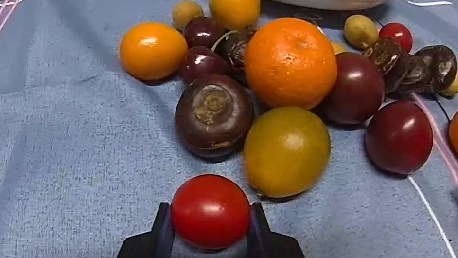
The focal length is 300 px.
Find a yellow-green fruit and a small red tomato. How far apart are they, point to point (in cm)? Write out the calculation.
Yellow-green fruit: pixel (286, 151), depth ≈ 11.5 cm
Small red tomato: pixel (210, 211), depth ≈ 10.5 cm
Difference in the image plane ≈ 3.6 cm
Depth difference = 11.5 - 10.5 = 1.0 cm
Distance = √(difference in the image plane² + depth difference²) = √(3.6² + 1.0²) = 3.7 cm
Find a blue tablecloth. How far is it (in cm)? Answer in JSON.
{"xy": [18, 136], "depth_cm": 14.6}
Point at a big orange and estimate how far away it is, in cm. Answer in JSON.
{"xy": [290, 61], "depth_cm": 12.1}
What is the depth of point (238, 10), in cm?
18.6
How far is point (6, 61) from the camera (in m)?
0.18
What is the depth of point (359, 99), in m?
0.14
